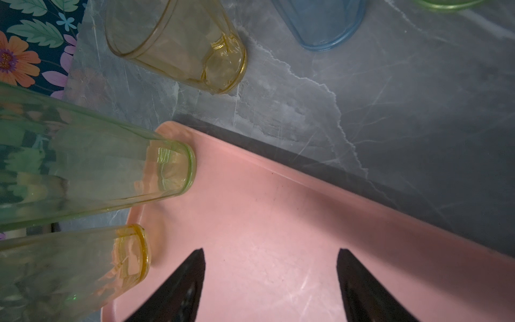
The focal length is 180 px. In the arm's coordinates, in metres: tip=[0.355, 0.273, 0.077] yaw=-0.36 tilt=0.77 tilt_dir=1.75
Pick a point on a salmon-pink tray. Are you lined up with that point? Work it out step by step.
Salmon-pink tray: at (270, 222)
Going straight down, the gripper lands at: (299, 233)
Gap right in the picture: about -0.026 m
Gap up in the picture: about 0.007 m
Picture right, in the arm's axes = (cos(yaw), sin(yaw)) = (cos(-0.36), sin(-0.36)) = (0.936, -0.352)
Picture up, in the arm's axes = (-sin(yaw), cos(yaw)) = (0.352, 0.936)
Move = gap right * picture right + gap up * picture up = -0.026 * (0.936, -0.352) + 0.007 * (0.352, 0.936) = (-0.022, 0.016) m
New position = tip + move = (0.355, 0.273) + (-0.022, 0.016) = (0.333, 0.289) m
Distance to move = sqrt((-0.022)^2 + 0.016^2) = 0.027 m
Lined up (within 0.02 m)? 0.027 >= 0.02, so no
